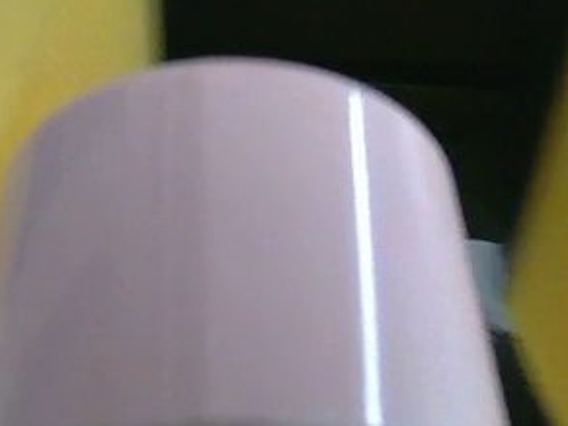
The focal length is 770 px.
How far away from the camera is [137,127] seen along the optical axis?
0.052 m

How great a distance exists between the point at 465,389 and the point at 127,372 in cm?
2.5

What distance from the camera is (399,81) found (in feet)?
0.347

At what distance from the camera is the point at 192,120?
0.171 feet

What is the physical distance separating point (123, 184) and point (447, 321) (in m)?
0.026

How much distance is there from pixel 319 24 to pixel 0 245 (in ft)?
0.213

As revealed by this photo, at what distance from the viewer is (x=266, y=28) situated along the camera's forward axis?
105 millimetres

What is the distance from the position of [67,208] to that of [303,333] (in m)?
0.017

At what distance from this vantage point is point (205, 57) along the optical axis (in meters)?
0.108

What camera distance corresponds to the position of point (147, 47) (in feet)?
0.317

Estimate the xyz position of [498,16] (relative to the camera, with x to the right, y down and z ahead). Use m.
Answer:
(0.026, -0.024, 0.099)

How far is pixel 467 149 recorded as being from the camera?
108 mm

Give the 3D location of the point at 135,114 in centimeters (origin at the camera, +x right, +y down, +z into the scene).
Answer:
(-1.0, -0.7, 5.2)

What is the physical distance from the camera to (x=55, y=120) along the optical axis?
0.053 meters

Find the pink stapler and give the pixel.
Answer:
[225, 294]
